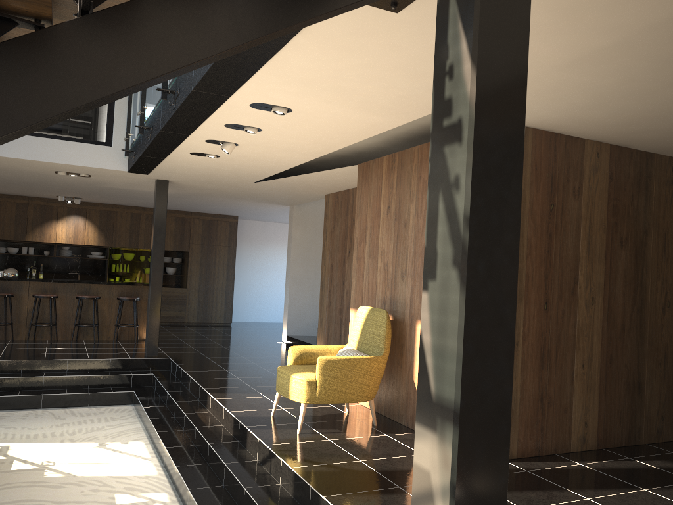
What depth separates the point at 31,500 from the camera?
471 cm

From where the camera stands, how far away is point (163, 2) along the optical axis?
6.62 ft

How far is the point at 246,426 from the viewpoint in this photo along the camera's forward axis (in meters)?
5.23

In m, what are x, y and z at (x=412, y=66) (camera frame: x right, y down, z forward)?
(0.46, -1.18, 3.53)

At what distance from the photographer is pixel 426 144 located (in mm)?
5496

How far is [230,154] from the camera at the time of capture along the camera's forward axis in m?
6.62

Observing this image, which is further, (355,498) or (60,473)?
(60,473)

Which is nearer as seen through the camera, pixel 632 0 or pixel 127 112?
pixel 632 0

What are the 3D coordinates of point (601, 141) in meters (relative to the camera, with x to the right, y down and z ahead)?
(2.31, -1.04, 5.08)

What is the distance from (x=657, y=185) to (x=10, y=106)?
5.39 metres

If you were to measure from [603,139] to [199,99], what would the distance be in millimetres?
3401

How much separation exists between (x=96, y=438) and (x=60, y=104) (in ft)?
17.9

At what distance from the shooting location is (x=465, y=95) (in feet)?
4.68

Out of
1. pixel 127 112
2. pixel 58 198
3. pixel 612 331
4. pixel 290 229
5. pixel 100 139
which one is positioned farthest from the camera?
pixel 100 139

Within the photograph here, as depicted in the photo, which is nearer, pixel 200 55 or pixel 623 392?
pixel 200 55

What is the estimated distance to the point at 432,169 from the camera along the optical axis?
154 centimetres

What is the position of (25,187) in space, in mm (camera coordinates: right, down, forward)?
(-5747, -1358, 10786)

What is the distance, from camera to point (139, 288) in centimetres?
1064

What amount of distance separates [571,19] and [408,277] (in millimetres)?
3172

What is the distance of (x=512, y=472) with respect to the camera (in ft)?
14.3

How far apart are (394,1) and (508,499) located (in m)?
3.10

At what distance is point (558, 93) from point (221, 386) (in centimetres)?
490

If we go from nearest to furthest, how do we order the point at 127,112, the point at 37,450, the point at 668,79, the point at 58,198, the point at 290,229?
the point at 668,79
the point at 37,450
the point at 127,112
the point at 290,229
the point at 58,198
